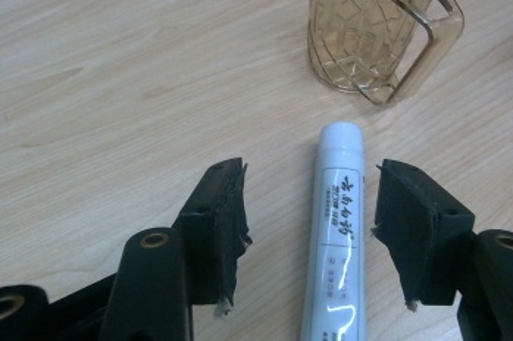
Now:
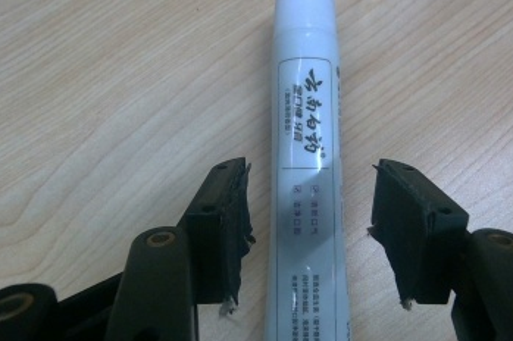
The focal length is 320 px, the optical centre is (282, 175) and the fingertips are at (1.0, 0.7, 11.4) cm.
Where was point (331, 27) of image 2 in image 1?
[360, 149]
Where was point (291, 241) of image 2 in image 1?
[324, 302]
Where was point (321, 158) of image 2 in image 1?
[350, 239]
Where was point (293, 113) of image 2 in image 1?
[331, 205]
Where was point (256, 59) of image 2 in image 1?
[301, 165]
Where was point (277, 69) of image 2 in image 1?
[320, 174]
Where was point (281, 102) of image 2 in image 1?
[323, 196]
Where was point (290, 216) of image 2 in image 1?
[325, 282]
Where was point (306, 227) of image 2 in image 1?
[337, 292]
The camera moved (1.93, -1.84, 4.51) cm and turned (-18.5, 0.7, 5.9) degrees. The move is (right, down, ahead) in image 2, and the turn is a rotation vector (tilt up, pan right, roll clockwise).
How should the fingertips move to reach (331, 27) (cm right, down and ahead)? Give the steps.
Same point in image 1: (360, 149)
Lens distortion: small
With the camera's turn undone = (360, 149) rotated by (18.5, -0.7, -5.9) degrees = (354, 30)
Parallax in x = 354 - 331 = 23 px
Pixels from centre = 354 - 282 = 72 px
Depth = (focal length · move right - pixels from centre · move ahead) / parallax = (320 · 1.93 - 72 · 4.51) / 23 = (617.6 - 324.72) / 23 = 292.88 / 23 = 12.7 cm
Right of the camera = (x - centre x) · depth / focal length = (331 - 282) · 12.7 / 320 = 1.9 cm
Down from the camera = (y - centre y) · depth / focal length = (27 - 175) · 12.7 / 320 = -5.9 cm
From the fingertips = (right, down, depth) - fingertips = (1.9, -5.9, 12.7) - (1.0, 0.7, 11.4) = (0.9, -6.6, 1.3) cm
Between the fingers? no
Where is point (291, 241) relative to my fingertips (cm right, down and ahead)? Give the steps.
Same point in image 1: (324, 302)
Lens distortion: small
With the camera's turn undone = (324, 302) rotated by (18.5, -0.7, -5.9) degrees = (324, 188)
Parallax in y = 188 - 241 = -53 px
Pixels from centre = 188 - 175 = 13 px
Depth = (focal length · move down - pixels from centre · move ahead) / parallax = (320 · (-1.84) - 13 · 4.51) / (-53) = (-588.8 - 58.63) / (-53) = -647.43 / (-53) = 12.2 cm
Right of the camera = (x - centre x) · depth / focal length = (291 - 282) · 12.2 / 320 = 0.3 cm
Down from the camera = (y - centre y) · depth / focal length = (241 - 175) · 12.2 / 320 = 2.5 cm
From the fingertips = (right, down, depth) - fingertips = (0.3, 2.5, 12.2) - (1.0, 0.7, 11.4) = (-0.7, 1.8, 0.8) cm
Between the fingers? no
